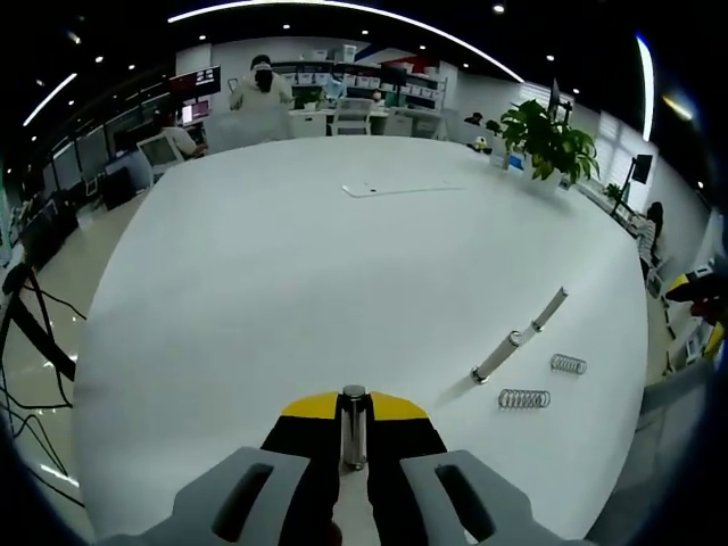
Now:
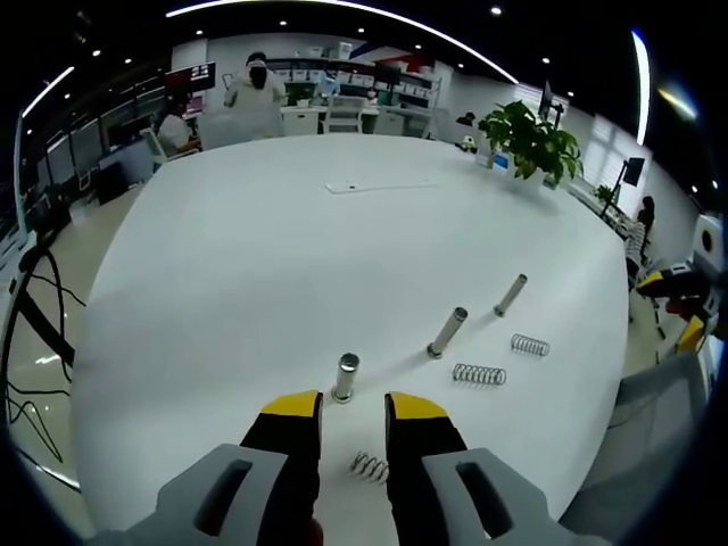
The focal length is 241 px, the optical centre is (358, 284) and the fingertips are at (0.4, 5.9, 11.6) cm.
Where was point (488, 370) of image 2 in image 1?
[532, 393]
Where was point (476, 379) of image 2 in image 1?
[521, 404]
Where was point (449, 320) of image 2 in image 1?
[501, 345]
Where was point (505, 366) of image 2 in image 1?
[547, 388]
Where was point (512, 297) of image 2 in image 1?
[551, 312]
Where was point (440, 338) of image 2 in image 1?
[488, 363]
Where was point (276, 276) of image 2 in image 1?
[294, 292]
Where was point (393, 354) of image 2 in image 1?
[431, 378]
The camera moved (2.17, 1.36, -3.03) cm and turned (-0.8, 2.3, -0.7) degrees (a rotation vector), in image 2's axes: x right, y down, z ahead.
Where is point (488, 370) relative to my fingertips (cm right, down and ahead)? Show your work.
In image 1: (532, 393)
Lens distortion: too large to triangulate
Depth by eye ≈ 19.6 cm
Right of the camera ≈ 12.5 cm
Down from the camera ≈ 8.2 cm
From the fingertips = (right, down, depth) - fingertips = (12.5, 8.2, 19.6) - (0.4, 5.9, 11.6) = (12.1, 2.3, 8.0) cm
If I closed now, would that point be between the fingertips? no
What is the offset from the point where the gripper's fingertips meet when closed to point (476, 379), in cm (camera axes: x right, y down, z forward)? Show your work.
In image 1: (521, 404)
Lens distortion: too large to triangulate
Depth by eye ≈ 19.1 cm
Right of the camera ≈ 10.9 cm
Down from the camera ≈ 8.8 cm
From the fingertips = (right, down, depth) - fingertips = (10.9, 8.8, 19.1) - (0.4, 5.9, 11.6) = (10.5, 2.9, 7.5) cm
If I closed now, would that point be between the fingertips? no
